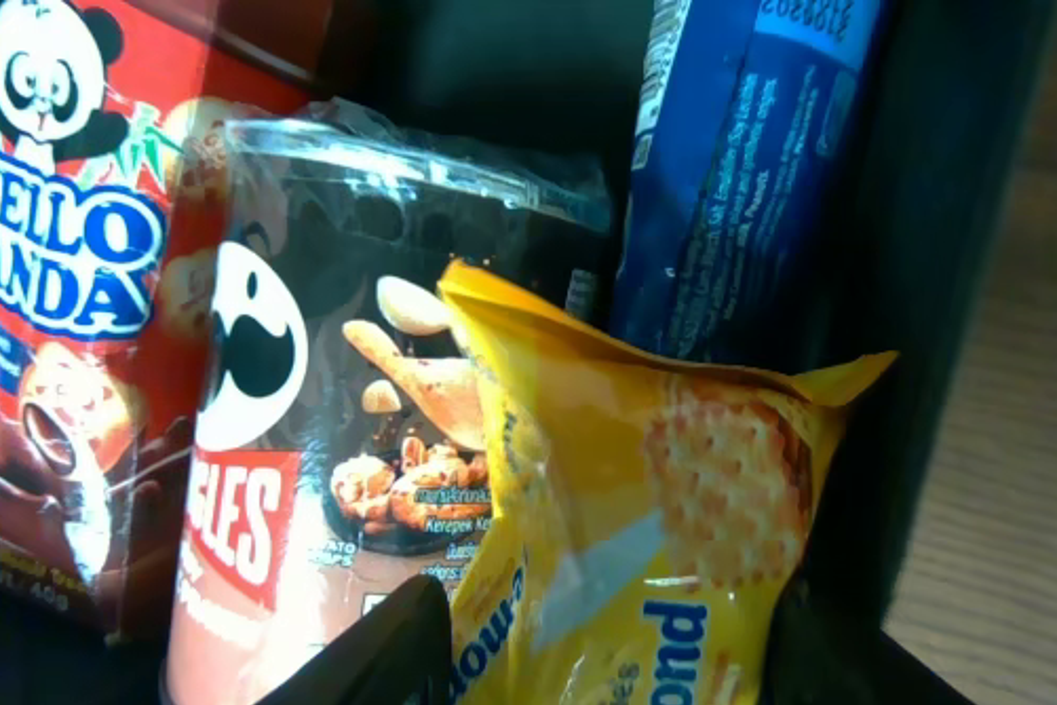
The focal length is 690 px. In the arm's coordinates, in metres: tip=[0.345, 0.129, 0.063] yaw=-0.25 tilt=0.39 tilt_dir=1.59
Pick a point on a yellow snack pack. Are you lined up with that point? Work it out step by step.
Yellow snack pack: pixel (659, 454)
Going straight down, the gripper lands at: (602, 628)
Gap right in the image ≈ 0.008 m
Gap up in the image ≈ 0.026 m
Image right, in the arm's axes = (cos(yaw), sin(yaw)) = (cos(-0.25), sin(-0.25)) = (0.969, -0.247)
Image up, in the arm's axes = (-sin(yaw), cos(yaw)) = (0.247, 0.969)
Move = gap right * image right + gap up * image up = 0.008 * (0.969, -0.247) + 0.026 * (0.247, 0.969) = (0.014, 0.023) m
New position = tip + move = (0.345, 0.129) + (0.014, 0.023) = (0.359, 0.152) m
Distance to move = sqrt(0.014^2 + 0.023^2) = 0.027 m
Lined up (within 0.02 m)? 0.027 >= 0.02, so no
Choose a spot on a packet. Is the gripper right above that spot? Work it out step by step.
Packet: pixel (752, 72)
Going straight down, the gripper lands at: (602, 628)
Gap right in the image ≈ 0.022 m
Gap up in the image ≈ 0.085 m
Image right, in the arm's axes = (cos(yaw), sin(yaw)) = (cos(-0.25), sin(-0.25)) = (0.969, -0.247)
Image up, in the arm's axes = (-sin(yaw), cos(yaw)) = (0.247, 0.969)
Move = gap right * image right + gap up * image up = 0.022 * (0.969, -0.247) + 0.085 * (0.247, 0.969) = (0.042, 0.077) m
New position = tip + move = (0.345, 0.129) + (0.042, 0.077) = (0.387, 0.206) m
Distance to move = sqrt(0.042^2 + 0.077^2) = 0.088 m
Lined up (within 0.02 m)? 0.088 >= 0.02, so no
